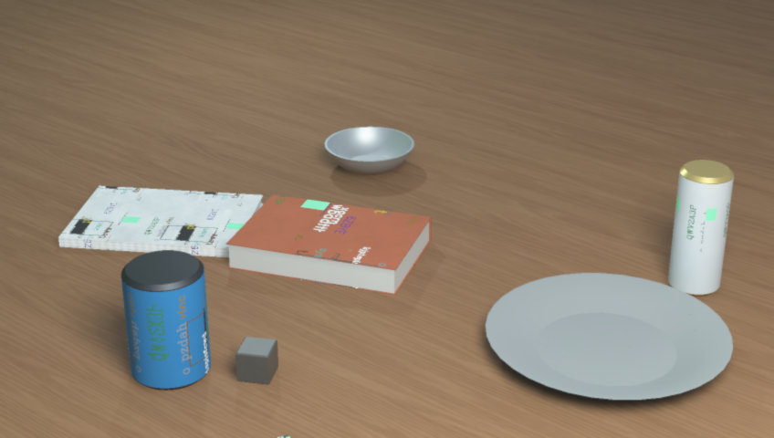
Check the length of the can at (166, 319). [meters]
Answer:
0.13
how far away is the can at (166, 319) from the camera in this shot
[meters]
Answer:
1.16
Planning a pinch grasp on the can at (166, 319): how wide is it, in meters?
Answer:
0.07
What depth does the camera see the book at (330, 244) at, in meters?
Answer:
1.39
